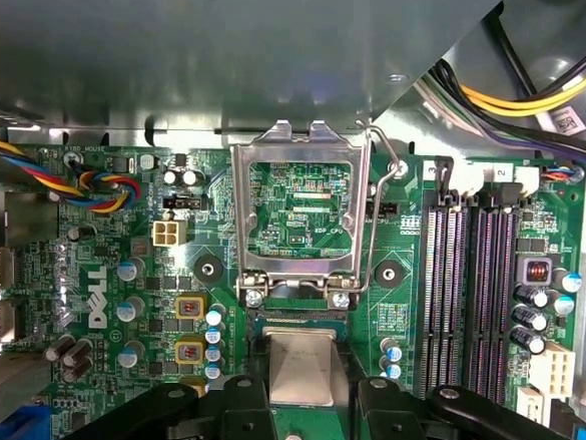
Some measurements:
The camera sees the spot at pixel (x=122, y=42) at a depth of 7.6 centimeters.
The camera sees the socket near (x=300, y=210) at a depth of 16.3 centimeters.
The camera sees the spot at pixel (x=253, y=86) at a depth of 10.3 centimeters.
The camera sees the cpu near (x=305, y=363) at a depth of 15.9 centimeters.
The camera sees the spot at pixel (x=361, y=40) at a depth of 7.3 centimeters.
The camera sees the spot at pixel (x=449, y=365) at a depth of 16.3 centimeters.
